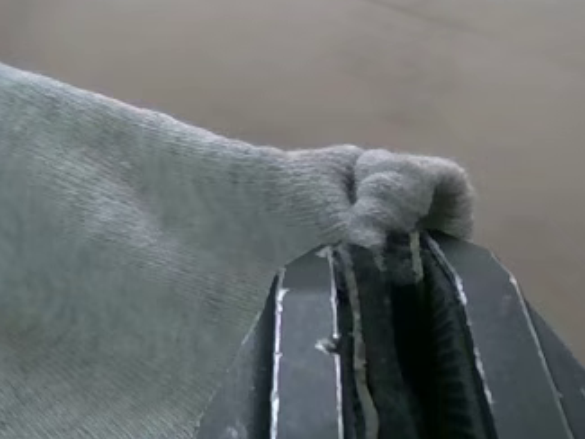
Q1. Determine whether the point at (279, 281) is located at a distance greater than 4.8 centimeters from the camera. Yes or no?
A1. yes

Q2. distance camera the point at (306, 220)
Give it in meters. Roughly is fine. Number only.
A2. 0.10

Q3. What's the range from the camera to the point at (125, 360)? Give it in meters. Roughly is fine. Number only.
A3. 0.12

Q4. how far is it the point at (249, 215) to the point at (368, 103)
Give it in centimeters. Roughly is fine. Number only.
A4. 7

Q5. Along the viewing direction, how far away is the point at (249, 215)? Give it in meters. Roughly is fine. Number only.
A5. 0.11

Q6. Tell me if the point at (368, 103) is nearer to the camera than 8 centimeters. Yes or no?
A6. no

